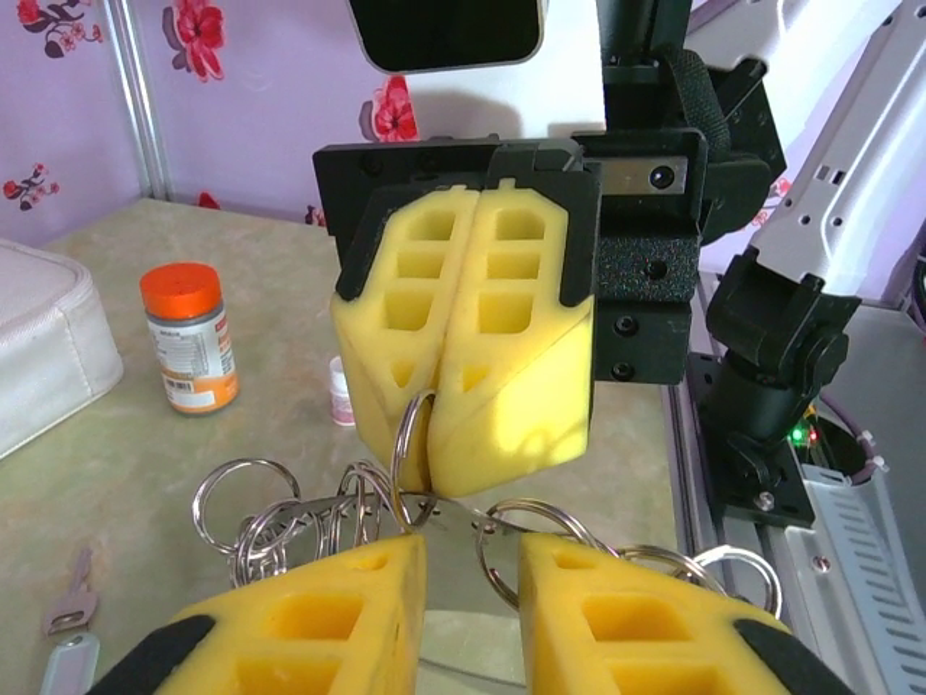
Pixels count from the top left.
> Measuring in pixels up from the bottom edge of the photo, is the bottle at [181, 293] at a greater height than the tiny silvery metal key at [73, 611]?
yes
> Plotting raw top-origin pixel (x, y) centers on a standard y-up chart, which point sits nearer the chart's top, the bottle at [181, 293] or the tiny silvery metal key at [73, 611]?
the tiny silvery metal key
